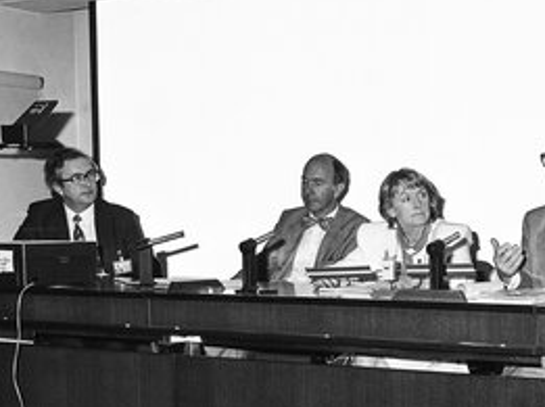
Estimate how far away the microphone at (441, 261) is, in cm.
320.7
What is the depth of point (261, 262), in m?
3.527
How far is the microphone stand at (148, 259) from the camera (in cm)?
365.2
